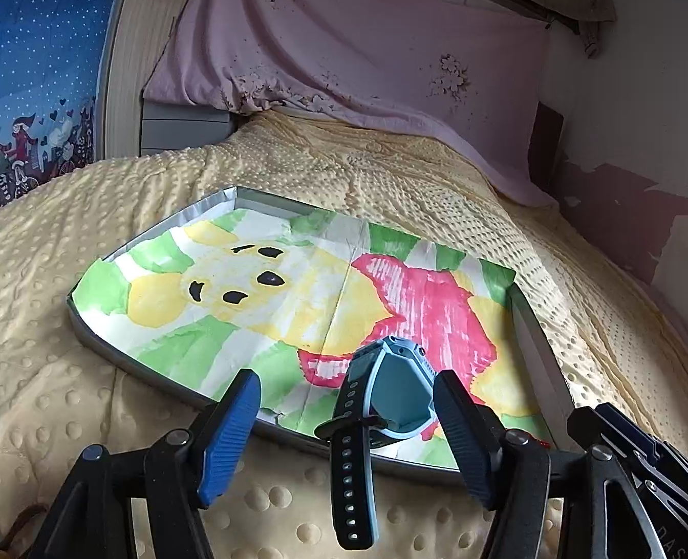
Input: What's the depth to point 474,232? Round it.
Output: Roughly 50 cm
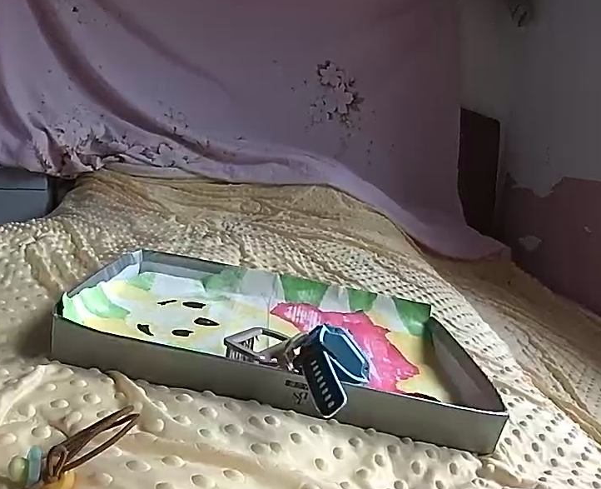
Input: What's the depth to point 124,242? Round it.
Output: Roughly 76 cm
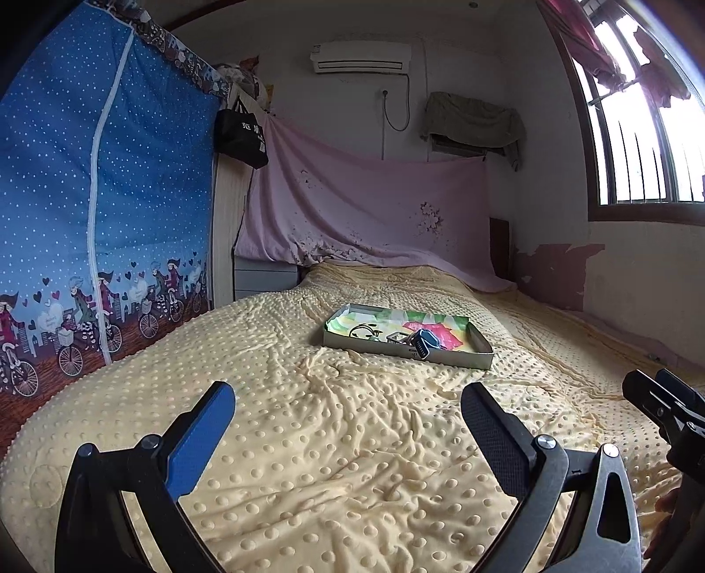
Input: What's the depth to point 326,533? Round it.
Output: Roughly 15 cm
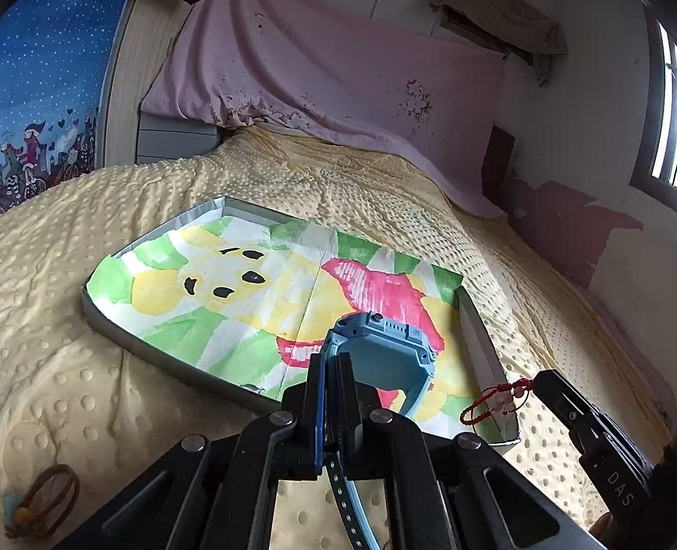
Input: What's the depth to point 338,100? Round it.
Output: Roughly 117 cm
